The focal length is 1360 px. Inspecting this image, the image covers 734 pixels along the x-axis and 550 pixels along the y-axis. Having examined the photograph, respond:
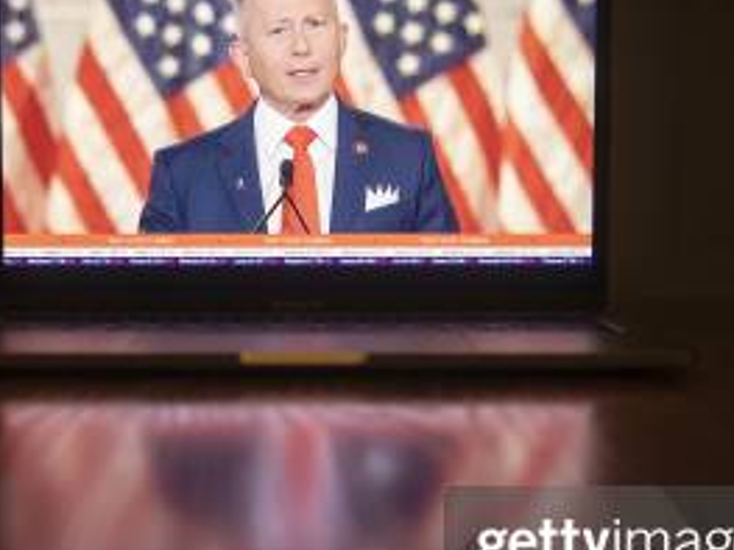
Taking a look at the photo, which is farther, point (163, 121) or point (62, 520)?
point (163, 121)

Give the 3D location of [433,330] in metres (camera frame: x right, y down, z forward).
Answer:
(0.04, 0.03, 0.82)

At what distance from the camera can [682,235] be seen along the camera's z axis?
3079 mm

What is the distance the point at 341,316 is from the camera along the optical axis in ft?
2.98

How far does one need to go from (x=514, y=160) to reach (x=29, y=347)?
364 mm

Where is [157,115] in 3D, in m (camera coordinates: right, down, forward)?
(-0.14, -0.11, 0.91)

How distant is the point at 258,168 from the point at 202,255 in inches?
2.7

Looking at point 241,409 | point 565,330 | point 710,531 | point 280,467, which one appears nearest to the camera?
point 710,531

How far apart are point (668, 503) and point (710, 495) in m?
0.02

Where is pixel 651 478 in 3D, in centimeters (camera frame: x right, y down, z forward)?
(10, 7, 49)

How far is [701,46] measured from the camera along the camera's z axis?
306 cm

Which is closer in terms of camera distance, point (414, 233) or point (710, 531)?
point (710, 531)

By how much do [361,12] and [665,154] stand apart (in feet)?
7.35

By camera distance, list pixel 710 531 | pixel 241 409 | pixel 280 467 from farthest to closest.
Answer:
pixel 241 409
pixel 280 467
pixel 710 531

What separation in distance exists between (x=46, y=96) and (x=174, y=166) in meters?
0.11

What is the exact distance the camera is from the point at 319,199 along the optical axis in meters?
0.90

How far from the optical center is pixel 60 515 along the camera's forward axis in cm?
43

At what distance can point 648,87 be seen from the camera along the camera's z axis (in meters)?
3.06

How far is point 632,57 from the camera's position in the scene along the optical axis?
305cm

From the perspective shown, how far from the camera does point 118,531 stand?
1.34 feet

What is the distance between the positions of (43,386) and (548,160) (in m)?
0.40

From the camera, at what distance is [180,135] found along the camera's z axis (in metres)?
0.91

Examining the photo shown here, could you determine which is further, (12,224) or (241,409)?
(12,224)
